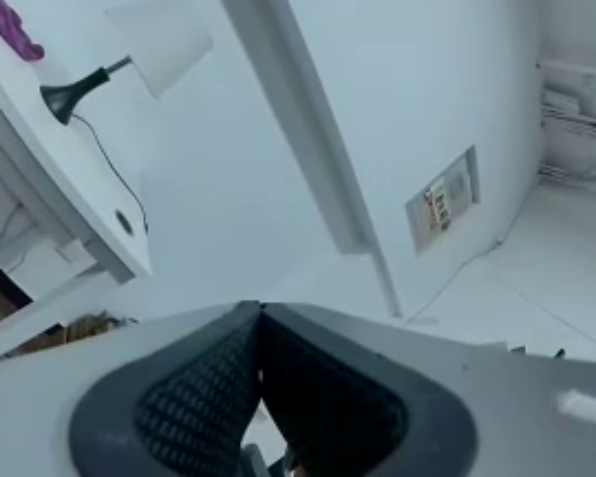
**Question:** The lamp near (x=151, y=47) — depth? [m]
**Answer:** 0.50m.

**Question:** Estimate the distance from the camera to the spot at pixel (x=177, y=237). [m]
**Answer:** 1.26m.

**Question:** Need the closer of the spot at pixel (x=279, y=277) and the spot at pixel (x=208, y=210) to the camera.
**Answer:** The spot at pixel (x=208, y=210).

